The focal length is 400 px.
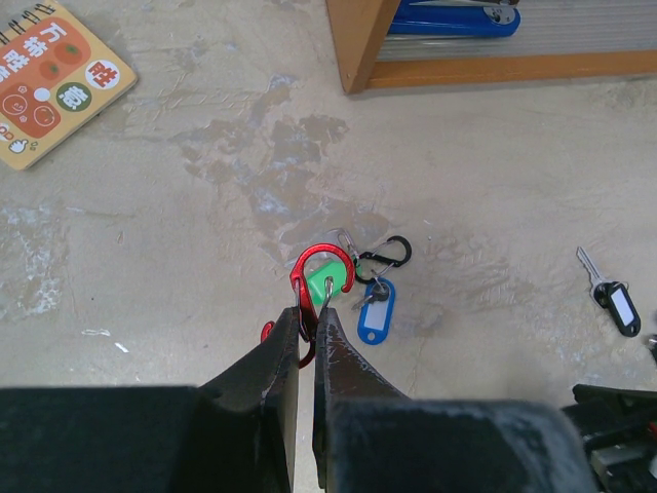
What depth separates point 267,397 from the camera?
6.8 centimetres

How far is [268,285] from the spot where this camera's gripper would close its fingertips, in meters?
0.142

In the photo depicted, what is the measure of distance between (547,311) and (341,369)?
28.6 cm

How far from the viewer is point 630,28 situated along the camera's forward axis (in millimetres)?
382

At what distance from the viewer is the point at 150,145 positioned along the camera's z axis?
0.946 ft

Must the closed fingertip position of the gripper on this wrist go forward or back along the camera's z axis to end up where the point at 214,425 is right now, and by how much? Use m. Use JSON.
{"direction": "back", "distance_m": 0.108}

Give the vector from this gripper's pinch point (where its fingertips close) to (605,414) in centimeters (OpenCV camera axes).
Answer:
(12.7, 4.7, 2.5)

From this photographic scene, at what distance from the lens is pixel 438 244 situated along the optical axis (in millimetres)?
312

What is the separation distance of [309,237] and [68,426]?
0.872ft

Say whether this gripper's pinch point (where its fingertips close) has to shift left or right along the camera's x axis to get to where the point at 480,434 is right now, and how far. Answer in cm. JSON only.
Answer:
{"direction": "right", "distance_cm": 1.9}

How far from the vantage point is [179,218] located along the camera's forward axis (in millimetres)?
283

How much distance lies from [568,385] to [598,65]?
27.2 cm

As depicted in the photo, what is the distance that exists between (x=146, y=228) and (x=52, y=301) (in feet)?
0.245

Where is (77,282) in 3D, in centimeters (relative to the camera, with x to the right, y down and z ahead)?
(-17.1, 2.2, 26.4)

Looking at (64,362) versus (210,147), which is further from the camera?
(210,147)

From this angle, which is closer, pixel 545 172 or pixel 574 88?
pixel 545 172

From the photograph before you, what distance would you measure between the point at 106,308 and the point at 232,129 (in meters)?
0.154

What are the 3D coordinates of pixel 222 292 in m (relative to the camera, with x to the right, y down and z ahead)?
(-0.078, 0.029, 0.278)

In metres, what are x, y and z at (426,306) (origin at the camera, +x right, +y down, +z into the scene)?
(0.070, 0.043, 0.301)

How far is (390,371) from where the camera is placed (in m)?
0.288

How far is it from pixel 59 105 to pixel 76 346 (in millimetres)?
166

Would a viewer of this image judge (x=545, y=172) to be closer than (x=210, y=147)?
No

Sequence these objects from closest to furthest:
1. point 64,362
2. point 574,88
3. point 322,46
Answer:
point 64,362
point 322,46
point 574,88

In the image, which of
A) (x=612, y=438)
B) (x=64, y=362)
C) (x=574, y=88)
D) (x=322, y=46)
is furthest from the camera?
(x=574, y=88)

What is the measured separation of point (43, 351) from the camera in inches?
9.96

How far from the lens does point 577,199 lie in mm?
341

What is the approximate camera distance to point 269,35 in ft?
1.052
